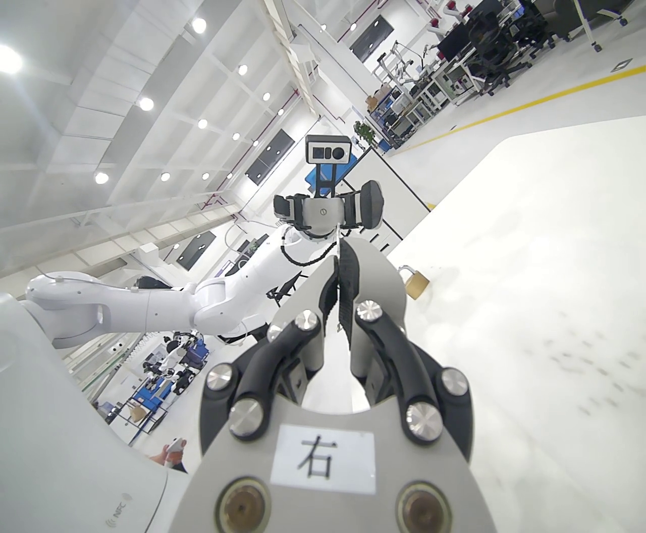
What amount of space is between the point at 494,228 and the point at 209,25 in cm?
465.7

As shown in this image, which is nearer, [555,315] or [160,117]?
[555,315]

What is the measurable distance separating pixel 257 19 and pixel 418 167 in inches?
144.45

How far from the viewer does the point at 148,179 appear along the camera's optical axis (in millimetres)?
4406

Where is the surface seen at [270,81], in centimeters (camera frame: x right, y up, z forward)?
(-124.8, 383.9, 521.7)

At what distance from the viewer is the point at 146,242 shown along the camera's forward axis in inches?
192.91

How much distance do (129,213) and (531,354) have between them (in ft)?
19.630

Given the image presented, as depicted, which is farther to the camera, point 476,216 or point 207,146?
point 207,146

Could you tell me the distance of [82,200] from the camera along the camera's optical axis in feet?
11.476

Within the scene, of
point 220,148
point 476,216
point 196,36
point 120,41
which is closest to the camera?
point 476,216

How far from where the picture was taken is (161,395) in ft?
13.788

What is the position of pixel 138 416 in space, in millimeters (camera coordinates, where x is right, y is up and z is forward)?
(-3432, -2962, 4015)

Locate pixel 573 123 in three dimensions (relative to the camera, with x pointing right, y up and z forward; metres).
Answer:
(1.646, 0.868, 1.487)

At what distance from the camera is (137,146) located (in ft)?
12.105

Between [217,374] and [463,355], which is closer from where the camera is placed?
[217,374]

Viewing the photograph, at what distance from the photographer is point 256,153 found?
5.966 metres

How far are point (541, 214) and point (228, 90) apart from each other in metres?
5.595

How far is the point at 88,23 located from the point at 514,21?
5171 millimetres

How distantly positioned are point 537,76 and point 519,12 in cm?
132.8

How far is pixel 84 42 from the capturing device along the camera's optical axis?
2.192 m

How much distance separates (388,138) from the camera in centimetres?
555.8

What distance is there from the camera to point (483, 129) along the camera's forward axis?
2.713 meters

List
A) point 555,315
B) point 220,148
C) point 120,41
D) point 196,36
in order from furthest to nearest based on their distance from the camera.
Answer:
1. point 220,148
2. point 196,36
3. point 120,41
4. point 555,315
